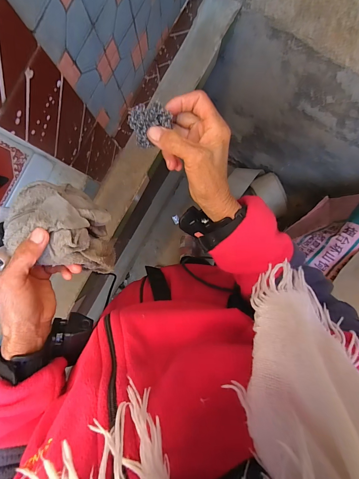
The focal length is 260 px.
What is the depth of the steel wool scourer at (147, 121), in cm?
27.1
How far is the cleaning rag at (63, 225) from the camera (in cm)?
29.9
